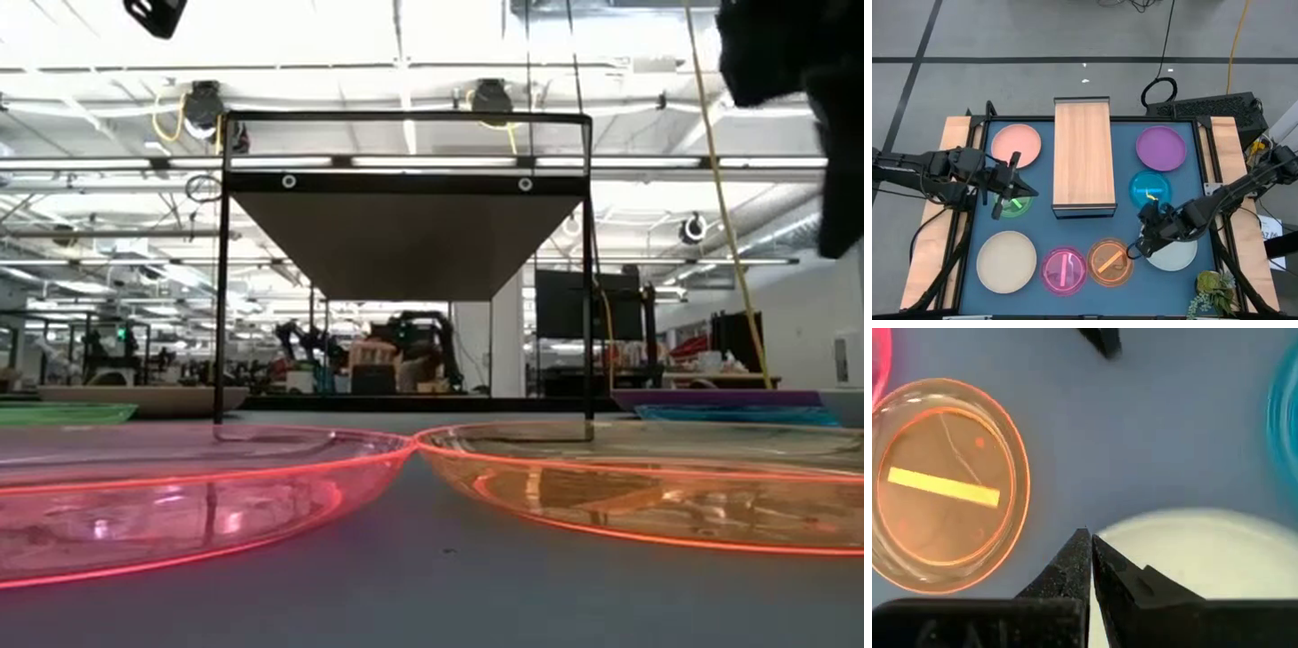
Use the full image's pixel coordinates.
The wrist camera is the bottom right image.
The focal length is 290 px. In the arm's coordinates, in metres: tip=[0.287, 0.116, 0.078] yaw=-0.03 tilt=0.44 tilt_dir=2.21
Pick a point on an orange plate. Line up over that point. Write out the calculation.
Orange plate: at (937, 488)
Spot straight below the gripper: (1110, 516)
Offset right in the image ~ -0.132 m
Offset up in the image ~ 0.018 m
Image right, in the arm's axes = (cos(yaw), sin(yaw)) = (cos(-0.03), sin(-0.03)) = (1.000, -0.030)
Image up, in the arm's axes = (-sin(yaw), cos(yaw)) = (0.030, 1.000)
Move = offset right * image right + offset up * image up = -0.132 * (1.000, -0.030) + 0.018 * (0.030, 1.000) = (-0.131, 0.022) m
Target = tip + move = (0.287, 0.116) + (-0.131, 0.022) = (0.156, 0.138) m
Distance to move = sqrt((-0.131)**2 + 0.022**2) = 0.133 m
Lined up before the move (within 0.02 m)? 0.133 >= 0.02, so no
